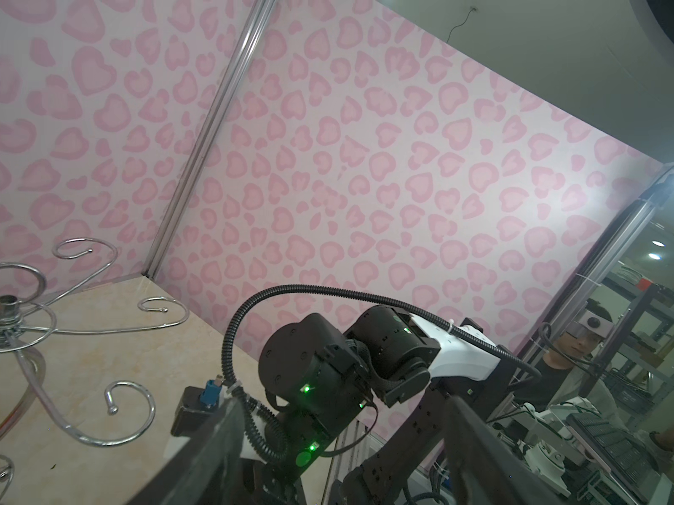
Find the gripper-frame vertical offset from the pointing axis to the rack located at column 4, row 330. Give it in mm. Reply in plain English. The TCP, moving up or down in the gripper frame to center on the rack located at column 4, row 330, needs to go 51 mm down.
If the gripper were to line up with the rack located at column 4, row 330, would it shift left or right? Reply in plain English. With the gripper as reference, the rack located at column 4, row 330 sits to the left.
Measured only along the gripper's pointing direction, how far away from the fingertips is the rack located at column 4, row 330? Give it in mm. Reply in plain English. Counting only the direction the gripper points, the rack located at column 4, row 330 is ahead of the jaw tips by 101 mm.
